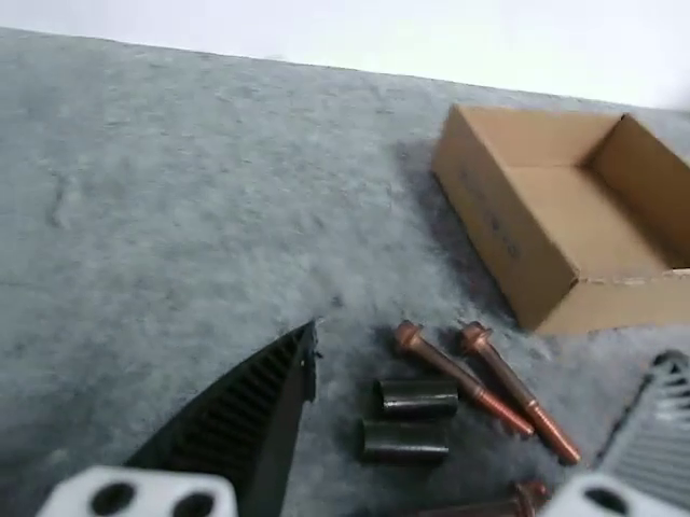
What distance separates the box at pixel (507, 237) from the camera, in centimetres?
26.3
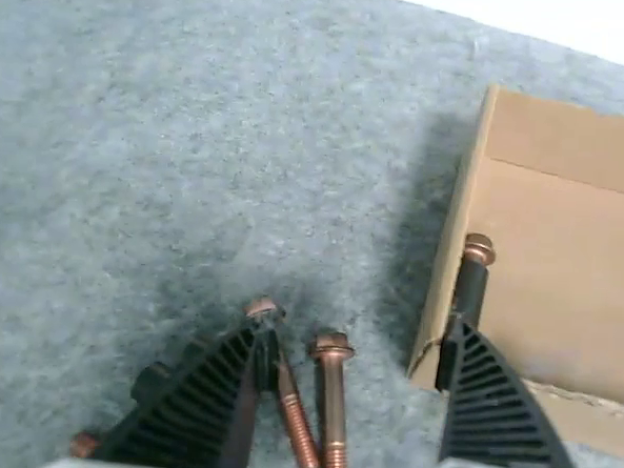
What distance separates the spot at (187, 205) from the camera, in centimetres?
25.7
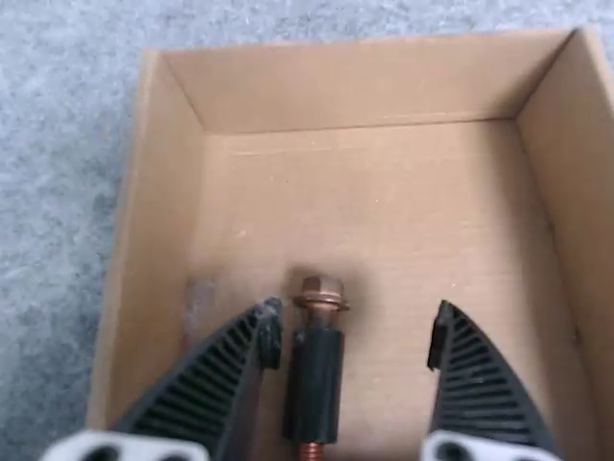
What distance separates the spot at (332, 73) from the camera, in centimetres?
15.7
